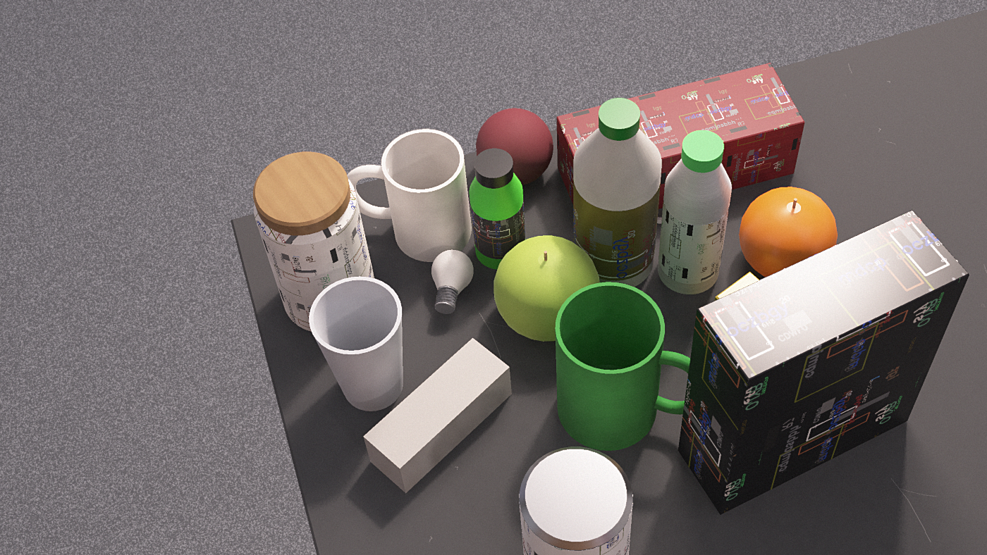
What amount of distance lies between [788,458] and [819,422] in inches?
1.65

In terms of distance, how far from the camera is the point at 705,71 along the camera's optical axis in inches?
95.89

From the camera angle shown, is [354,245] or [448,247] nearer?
[354,245]

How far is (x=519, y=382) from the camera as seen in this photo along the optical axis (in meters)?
1.029

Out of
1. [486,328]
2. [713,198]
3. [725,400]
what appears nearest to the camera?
[725,400]

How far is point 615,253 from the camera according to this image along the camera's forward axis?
103.1 cm

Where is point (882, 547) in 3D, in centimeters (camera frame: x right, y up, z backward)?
(27.8, -19.3, -93.4)

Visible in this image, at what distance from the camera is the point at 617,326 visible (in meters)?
0.982

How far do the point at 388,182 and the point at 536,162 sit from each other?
0.138 m

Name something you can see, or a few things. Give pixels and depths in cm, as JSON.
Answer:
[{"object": "mug", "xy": [611, 343], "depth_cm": 100.3}]

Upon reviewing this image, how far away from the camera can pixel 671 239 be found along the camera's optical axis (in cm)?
102.0

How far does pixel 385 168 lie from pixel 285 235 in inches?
4.66

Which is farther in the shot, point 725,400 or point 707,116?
point 707,116

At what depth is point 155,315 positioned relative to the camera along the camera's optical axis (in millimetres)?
2183

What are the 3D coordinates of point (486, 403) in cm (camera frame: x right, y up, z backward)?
(-0.6, -9.6, -99.6)

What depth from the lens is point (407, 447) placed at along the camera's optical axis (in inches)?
37.60

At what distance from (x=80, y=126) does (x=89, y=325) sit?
45.6cm

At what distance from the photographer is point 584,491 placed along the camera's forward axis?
851mm
